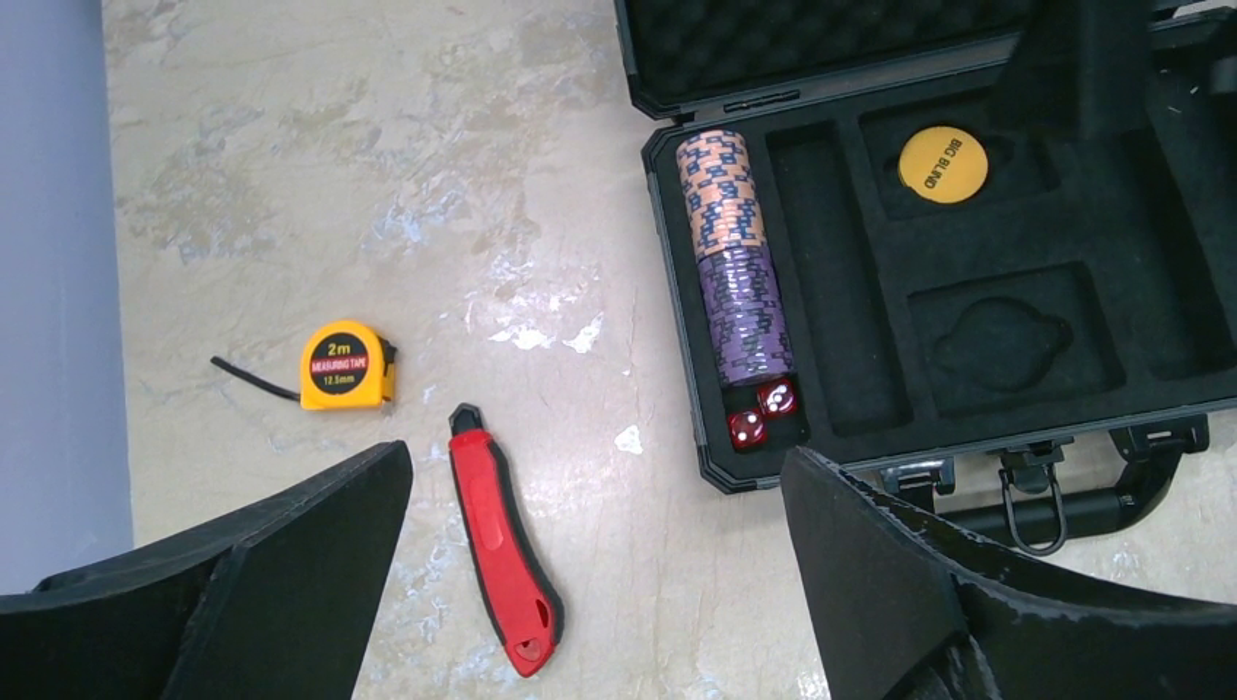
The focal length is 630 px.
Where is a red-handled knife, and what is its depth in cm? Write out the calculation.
Location: (521, 598)
Opposite edges: (450, 416), (546, 661)
Apparent size = √((546 − 450)² + (661 − 416)²) = 263 px
Real size ≈ 15.3 cm
Distance = focal length × real size ÷ apparent size = 630 × 15.3 ÷ 263 = 36.7 cm
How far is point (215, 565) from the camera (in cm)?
7.8
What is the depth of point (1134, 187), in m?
0.339
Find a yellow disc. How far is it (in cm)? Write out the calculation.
Location: (943, 164)
Opposite edges: (904, 151), (985, 178)
Apparent size = √((985 − 904)² + (178 − 151)²) = 85 px
Real size ≈ 4.7 cm
Distance = focal length × real size ÷ apparent size = 630 × 4.7 ÷ 85 = 34.8 cm
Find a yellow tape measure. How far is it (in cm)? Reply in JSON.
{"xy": [349, 353], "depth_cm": 39.4}
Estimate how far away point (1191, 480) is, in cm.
33.8
